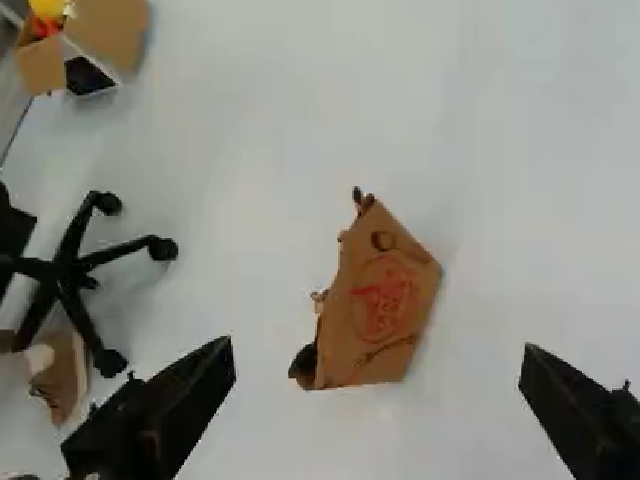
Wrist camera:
camera range to pixel x=91, y=262 (metres) = 1.24
pixel x=285, y=289 distance from pixel x=282, y=48 (metres) = 0.97
pixel x=351, y=324 range from camera (metres) = 0.68
depth at pixel x=285, y=289 (metres) = 1.08
pixel x=244, y=329 z-depth (metres) = 1.09
depth of pixel x=282, y=48 (metres) = 1.50
